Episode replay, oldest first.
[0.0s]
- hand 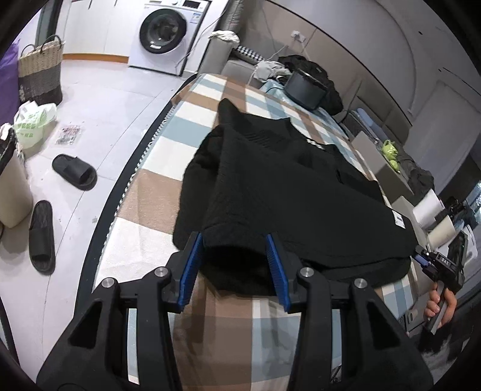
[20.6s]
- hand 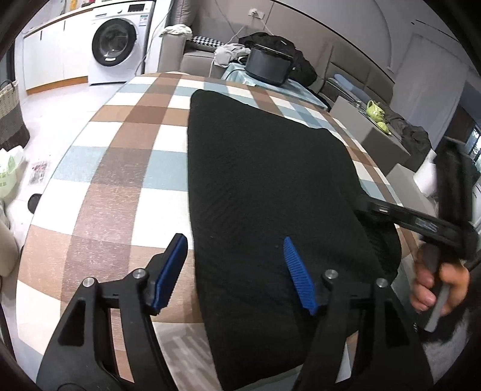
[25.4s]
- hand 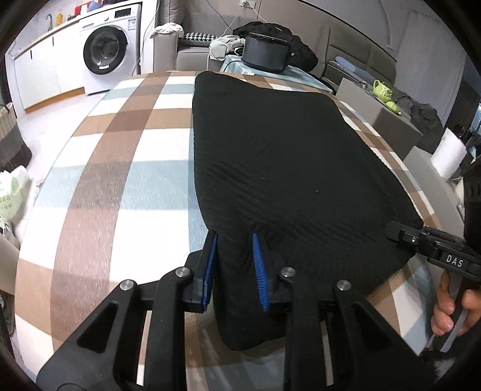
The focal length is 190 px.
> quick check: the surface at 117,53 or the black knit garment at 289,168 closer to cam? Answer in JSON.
{"result": "black knit garment at 289,168"}
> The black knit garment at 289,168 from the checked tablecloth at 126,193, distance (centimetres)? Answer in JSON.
{"result_cm": 19.1}
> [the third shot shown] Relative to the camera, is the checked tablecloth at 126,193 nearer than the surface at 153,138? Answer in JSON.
{"result": true}
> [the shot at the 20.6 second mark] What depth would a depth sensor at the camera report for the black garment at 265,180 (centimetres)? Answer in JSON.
{"result_cm": 21.9}
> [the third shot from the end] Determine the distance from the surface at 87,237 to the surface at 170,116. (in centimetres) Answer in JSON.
{"result_cm": 60.6}
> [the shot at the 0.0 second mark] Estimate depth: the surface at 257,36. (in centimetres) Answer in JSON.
{"result_cm": 186.3}
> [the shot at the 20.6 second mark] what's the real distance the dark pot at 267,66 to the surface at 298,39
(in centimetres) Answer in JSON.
{"result_cm": 187.0}
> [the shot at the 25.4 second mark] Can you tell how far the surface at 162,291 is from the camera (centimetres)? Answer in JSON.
{"result_cm": 6.4}
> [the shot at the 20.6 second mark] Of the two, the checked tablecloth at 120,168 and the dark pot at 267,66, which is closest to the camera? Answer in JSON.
{"result": "checked tablecloth"}
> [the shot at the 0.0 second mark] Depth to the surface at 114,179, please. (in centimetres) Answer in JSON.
{"result_cm": 75.4}
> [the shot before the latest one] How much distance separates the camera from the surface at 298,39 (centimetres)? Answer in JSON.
{"result_cm": 196.1}
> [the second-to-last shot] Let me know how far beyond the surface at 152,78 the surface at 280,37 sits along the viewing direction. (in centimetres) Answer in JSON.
{"result_cm": 117.3}
